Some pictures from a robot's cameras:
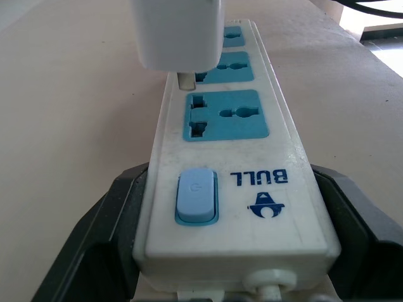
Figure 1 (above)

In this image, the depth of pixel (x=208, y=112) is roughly 10.7 centimeters.
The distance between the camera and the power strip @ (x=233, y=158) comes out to 8.8 centimeters.
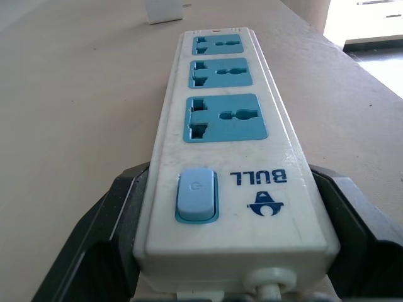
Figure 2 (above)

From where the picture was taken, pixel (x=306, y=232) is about 6.6 centimeters away.
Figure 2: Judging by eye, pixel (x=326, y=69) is 20.2 centimeters from the camera.
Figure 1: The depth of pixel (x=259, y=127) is 9.8 centimeters.
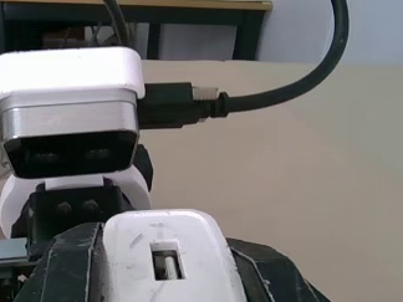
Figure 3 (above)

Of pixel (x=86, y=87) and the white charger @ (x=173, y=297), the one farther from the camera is pixel (x=86, y=87).
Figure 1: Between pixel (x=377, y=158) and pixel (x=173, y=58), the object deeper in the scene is pixel (x=377, y=158).
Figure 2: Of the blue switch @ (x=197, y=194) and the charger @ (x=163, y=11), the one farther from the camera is the charger.
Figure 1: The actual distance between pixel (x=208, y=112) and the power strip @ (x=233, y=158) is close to 2.8 centimeters.
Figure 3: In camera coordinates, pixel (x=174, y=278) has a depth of 8.0 centimeters.
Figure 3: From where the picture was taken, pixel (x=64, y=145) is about 15.5 centimeters away.
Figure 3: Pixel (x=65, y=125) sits 14.5 centimeters from the camera.
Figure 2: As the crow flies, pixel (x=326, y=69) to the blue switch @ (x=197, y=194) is 18.2 centimeters.
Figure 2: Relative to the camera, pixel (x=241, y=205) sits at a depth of 7.4 centimeters.
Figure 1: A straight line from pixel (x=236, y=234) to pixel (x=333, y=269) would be 3.0 centimeters long.
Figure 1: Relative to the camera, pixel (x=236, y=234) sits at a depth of 6.8 centimeters.
